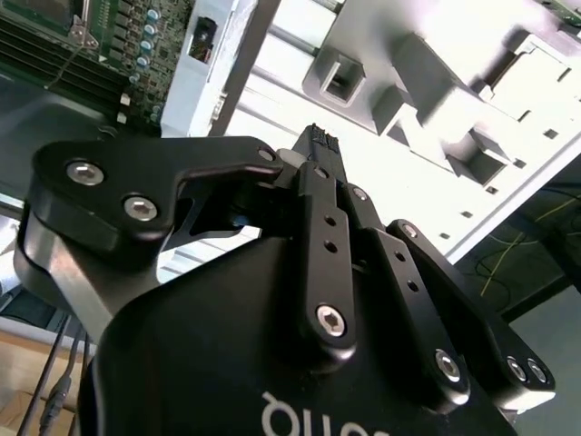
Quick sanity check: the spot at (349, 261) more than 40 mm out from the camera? yes
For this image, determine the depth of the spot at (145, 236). Its depth is about 71 mm.
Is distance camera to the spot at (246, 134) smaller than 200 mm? no
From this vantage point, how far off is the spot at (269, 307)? It's roughly 75 mm from the lens.
